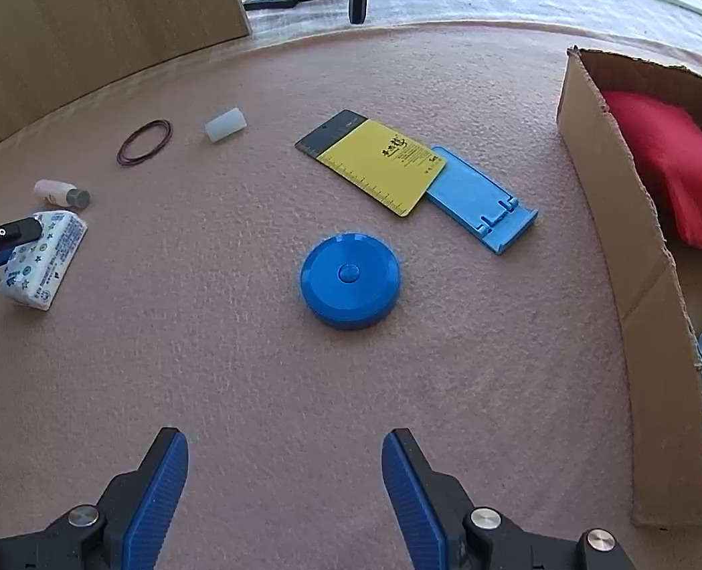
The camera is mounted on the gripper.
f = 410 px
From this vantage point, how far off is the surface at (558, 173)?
23.4 cm
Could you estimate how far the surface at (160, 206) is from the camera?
26.6 cm
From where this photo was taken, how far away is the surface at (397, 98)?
28.3 cm
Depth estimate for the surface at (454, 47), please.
30.9 cm
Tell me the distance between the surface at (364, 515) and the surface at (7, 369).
27.0 cm
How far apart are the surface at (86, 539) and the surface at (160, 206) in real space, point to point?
25.0 cm
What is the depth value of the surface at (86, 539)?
5.6 cm
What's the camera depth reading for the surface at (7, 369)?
22.2 cm
